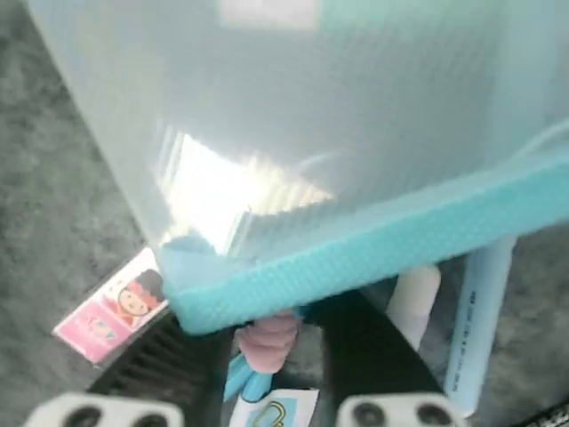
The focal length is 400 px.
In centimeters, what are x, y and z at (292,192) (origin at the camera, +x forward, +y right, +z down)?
(11.4, 0.0, -0.6)

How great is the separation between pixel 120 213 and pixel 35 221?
26 mm

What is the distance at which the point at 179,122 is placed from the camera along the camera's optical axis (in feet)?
0.358

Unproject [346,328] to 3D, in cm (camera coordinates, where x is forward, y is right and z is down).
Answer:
(10.2, 1.3, 2.9)

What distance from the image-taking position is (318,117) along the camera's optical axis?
4.24 inches

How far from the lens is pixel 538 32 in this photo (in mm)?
101

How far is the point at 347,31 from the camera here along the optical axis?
101mm

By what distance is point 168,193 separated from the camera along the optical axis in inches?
4.52

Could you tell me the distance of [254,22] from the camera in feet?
0.334

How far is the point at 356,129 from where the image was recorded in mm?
108

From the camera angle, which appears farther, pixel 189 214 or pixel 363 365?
pixel 189 214

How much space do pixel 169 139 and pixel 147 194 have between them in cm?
1.8

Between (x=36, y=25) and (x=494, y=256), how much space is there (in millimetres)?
136

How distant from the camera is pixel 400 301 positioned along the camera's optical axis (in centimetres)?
12.0

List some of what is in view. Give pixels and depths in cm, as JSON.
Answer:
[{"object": "pen", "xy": [476, 311], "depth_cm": 11.7}]

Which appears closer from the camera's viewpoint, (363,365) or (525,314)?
(363,365)

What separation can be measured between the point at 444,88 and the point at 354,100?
0.024 m
